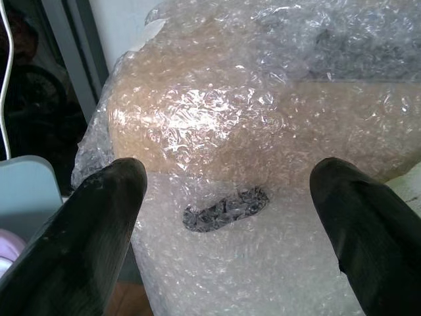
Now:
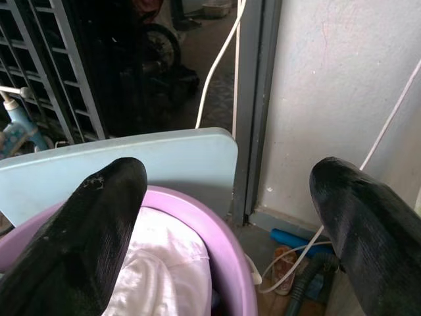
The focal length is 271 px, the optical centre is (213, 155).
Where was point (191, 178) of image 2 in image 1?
[10, 207]
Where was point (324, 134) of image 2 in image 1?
hidden
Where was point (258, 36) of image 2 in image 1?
[89, 70]
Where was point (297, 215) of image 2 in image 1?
hidden
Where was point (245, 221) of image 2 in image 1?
hidden
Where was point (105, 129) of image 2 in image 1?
out of view
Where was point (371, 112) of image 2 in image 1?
hidden
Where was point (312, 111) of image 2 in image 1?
hidden
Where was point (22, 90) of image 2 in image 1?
out of view
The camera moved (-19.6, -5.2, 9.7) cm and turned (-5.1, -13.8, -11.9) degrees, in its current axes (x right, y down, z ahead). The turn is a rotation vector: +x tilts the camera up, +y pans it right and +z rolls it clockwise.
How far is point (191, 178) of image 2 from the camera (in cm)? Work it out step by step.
Same point in image 1: (10, 207)
Lens distortion: small
Corrected for the turn = (10, 207) rotated by (5.1, 13.8, 11.9) degrees = (95, 147)
Parallax in x = 95 − 191 = -96 px
Pixels from centre = 95 − 213 = -118 px
Depth = (focal length × move right − pixels from centre × move ahead) ÷ parallax = (271 × (-19.6) − (-118) × 9.7) ÷ (-96) = (-5311.6 − (-1144.6)) ÷ (-96) = -4167 ÷ (-96) = 43.4 cm
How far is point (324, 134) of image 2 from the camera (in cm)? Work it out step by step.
Same point in image 1: hidden, so can't triangulate
Depth ≈ 75.6 cm
